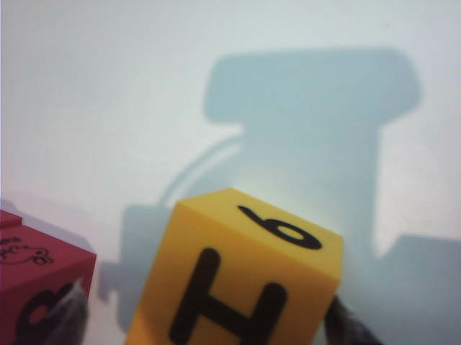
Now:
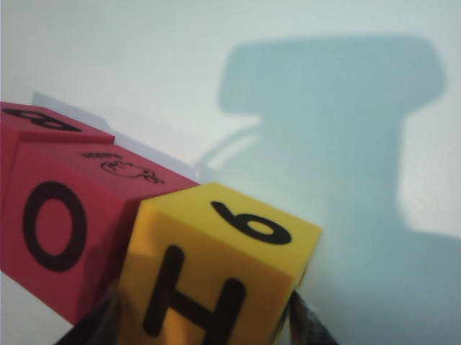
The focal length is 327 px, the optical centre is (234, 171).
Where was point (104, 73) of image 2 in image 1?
[6, 163]
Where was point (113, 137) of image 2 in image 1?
[21, 218]
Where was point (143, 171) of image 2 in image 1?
[36, 252]
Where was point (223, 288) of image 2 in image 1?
moved
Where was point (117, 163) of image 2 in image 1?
[11, 249]
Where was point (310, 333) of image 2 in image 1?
on the gripper
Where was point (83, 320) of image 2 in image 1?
on the gripper
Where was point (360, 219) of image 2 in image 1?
hidden
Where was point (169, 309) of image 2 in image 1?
moved
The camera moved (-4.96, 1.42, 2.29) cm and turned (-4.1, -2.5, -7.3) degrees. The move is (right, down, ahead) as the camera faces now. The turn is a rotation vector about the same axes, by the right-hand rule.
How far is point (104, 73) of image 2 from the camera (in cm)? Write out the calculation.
Match in image 1: (6, 163)
Lens distortion: small
Without the rotation = (6, 163) rotated by (4.1, 2.5, 7.3) degrees = (29, 113)
Disparity in x = 29 − 104 = -75 px
Pixels from centre = 29 − 234 = -205 px
Depth = (focal length × move right − pixels from centre × move ahead) ÷ disparity = (327 × (-4.96) − (-205) × 2.29) ÷ (-75) = (-1621.92 − (-469.45)) ÷ (-75) = -1152.47 ÷ (-75) = 15.4 cm
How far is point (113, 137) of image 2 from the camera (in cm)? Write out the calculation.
Match in image 1: (21, 218)
Lens distortion: small
Without the rotation = (21, 218) rotated by (4.1, 2.5, 7.3) degrees = (39, 168)
Disparity in x = 39 − 113 = -74 px
Pixels from centre = 39 − 234 = -195 px
Depth = (focal length × move right − pixels from centre × move ahead) ÷ disparity = (327 × (-4.96) − (-195) × 2.29) ÷ (-74) = (-1621.92 − (-446.55)) ÷ (-74) = -1175.37 ÷ (-74) = 15.9 cm
